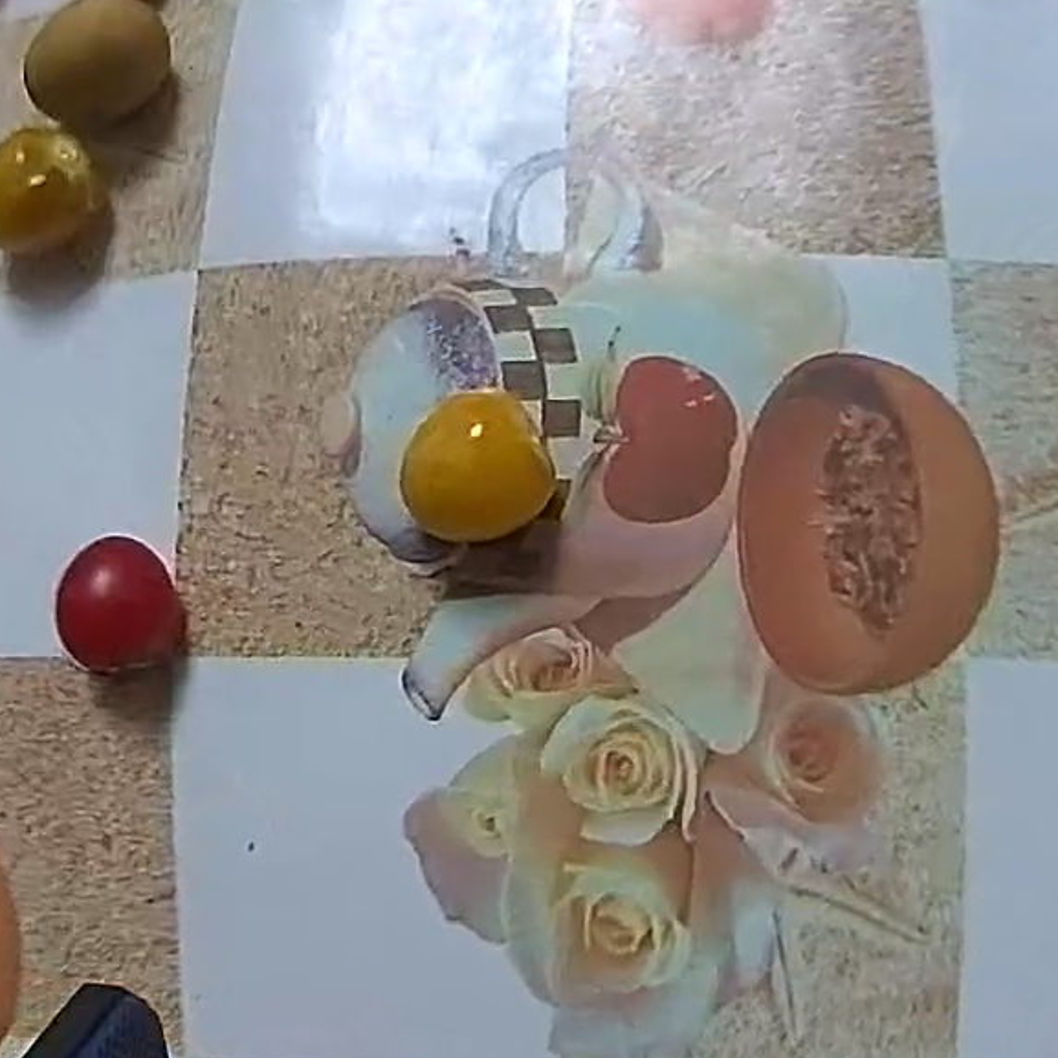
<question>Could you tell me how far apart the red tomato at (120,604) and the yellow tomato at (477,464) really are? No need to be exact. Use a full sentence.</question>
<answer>The Euclidean distance from the red tomato at (120,604) to the yellow tomato at (477,464) measures 0.06m.</answer>
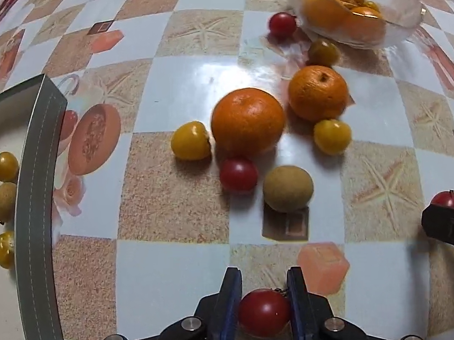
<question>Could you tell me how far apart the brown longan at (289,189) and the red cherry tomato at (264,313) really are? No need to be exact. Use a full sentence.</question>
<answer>The Euclidean distance from the brown longan at (289,189) to the red cherry tomato at (264,313) measures 0.06m.</answer>
